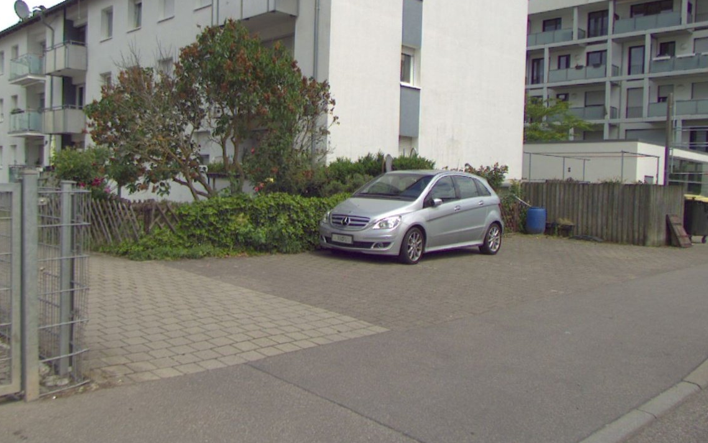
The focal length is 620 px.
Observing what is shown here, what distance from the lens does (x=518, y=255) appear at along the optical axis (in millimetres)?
12282

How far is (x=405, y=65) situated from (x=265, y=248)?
36.7 ft

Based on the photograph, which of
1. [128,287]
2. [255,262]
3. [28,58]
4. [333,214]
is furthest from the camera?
[28,58]

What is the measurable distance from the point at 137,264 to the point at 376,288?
3409mm

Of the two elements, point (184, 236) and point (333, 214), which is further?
point (333, 214)

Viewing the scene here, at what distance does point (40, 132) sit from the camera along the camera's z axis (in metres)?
28.8

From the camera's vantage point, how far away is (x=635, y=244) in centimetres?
1576

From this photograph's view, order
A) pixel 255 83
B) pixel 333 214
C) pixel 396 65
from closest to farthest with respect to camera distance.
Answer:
pixel 255 83 < pixel 333 214 < pixel 396 65

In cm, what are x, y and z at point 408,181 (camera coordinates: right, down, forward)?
(103, -76, 1260)

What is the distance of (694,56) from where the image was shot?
43.4m

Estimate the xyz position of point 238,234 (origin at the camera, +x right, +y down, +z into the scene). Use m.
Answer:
(-1.98, 0.23, 10.42)

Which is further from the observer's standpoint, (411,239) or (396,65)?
(396,65)

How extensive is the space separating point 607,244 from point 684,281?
5.46 metres

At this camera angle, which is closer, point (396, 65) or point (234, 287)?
point (234, 287)

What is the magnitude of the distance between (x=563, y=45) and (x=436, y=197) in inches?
1694

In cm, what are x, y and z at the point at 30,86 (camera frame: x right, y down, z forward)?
(-1741, -699, 3082)

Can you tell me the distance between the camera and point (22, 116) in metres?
29.0

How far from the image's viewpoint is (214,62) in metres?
10.3

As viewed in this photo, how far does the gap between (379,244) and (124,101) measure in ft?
16.1

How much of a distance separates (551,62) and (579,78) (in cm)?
244

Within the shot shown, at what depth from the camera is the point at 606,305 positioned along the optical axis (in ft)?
25.6

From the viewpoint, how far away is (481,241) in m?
12.3

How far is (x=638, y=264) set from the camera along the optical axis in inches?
483
